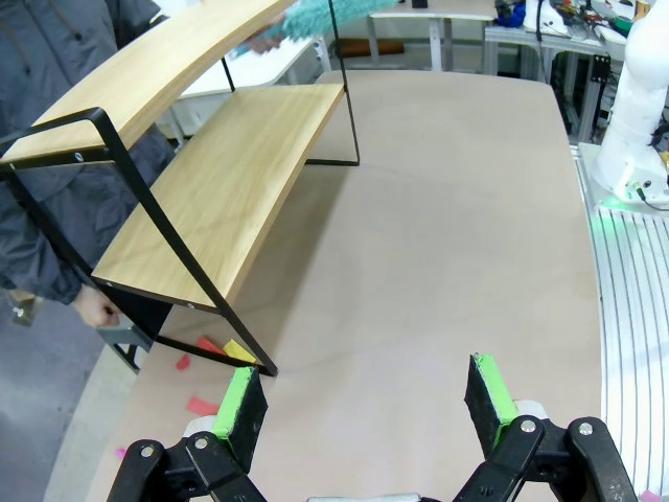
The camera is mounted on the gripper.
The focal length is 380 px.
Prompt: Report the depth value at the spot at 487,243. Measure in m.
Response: 0.515

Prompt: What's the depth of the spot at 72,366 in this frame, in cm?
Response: 154.2

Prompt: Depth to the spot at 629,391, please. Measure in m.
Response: 0.456

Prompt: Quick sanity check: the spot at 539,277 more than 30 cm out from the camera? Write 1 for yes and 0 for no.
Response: 1

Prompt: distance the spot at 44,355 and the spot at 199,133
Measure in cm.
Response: 193.1

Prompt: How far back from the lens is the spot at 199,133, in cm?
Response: 52.9

